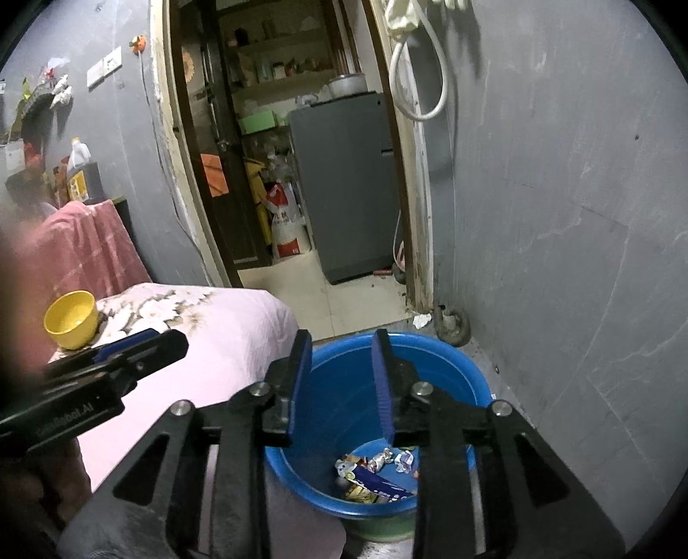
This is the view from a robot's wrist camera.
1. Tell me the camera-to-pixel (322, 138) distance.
98.8cm
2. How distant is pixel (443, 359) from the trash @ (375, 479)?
26.3cm
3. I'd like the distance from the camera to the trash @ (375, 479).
36.1cm
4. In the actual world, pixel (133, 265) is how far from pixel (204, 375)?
61.1cm
